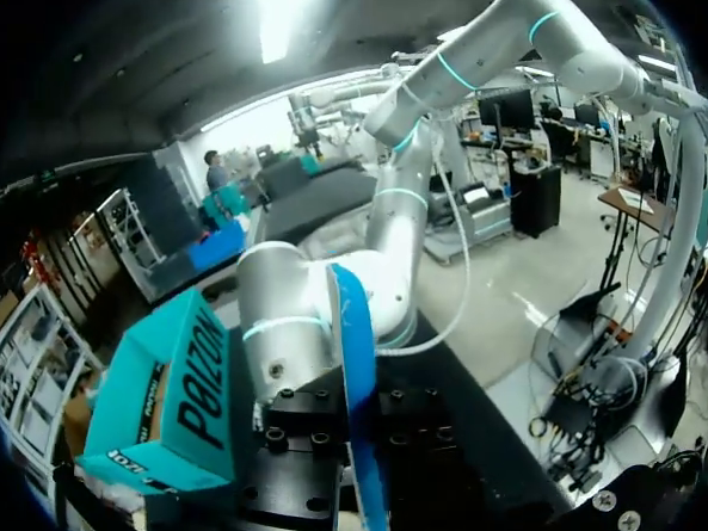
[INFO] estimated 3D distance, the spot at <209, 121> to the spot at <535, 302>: 16.5 feet
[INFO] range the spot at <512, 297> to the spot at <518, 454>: 4.4 feet
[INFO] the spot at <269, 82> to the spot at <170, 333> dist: 14.5 feet
